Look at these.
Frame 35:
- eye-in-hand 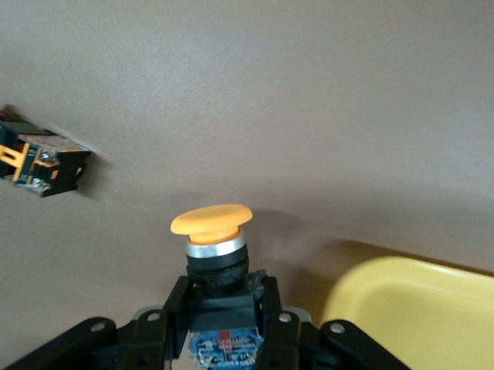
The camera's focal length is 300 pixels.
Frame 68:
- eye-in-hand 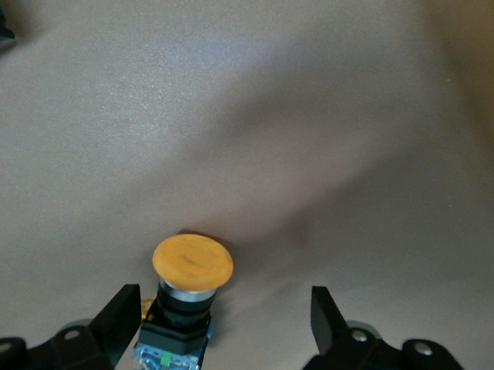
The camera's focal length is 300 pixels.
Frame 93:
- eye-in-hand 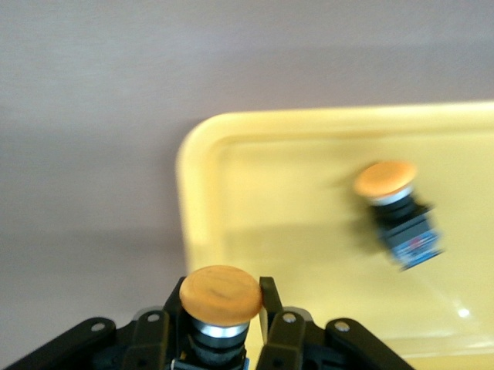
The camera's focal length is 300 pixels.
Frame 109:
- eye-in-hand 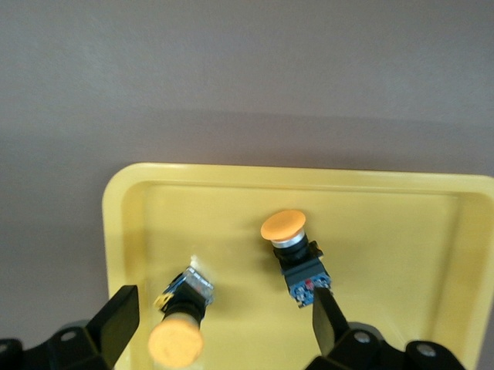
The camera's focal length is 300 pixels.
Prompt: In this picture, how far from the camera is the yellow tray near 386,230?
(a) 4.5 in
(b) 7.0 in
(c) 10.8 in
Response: c

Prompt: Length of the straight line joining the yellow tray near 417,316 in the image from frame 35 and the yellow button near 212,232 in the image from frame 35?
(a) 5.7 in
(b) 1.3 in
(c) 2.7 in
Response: a

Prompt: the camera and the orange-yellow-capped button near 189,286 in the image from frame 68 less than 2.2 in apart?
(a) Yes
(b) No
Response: b

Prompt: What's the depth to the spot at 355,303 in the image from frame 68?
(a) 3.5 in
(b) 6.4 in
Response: b

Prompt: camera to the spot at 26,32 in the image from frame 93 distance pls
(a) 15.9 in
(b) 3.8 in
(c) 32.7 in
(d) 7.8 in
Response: d

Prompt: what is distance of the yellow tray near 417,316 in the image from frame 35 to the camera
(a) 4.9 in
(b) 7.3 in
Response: b

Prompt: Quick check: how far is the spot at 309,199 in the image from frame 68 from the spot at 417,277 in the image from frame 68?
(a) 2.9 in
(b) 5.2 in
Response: a

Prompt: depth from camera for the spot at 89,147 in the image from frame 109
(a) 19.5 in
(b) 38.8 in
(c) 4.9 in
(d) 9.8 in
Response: d

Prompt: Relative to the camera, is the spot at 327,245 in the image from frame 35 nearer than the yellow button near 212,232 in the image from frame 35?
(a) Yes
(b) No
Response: b

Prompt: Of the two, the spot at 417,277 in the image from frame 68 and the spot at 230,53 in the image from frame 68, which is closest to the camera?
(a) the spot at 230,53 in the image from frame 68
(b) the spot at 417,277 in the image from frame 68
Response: a

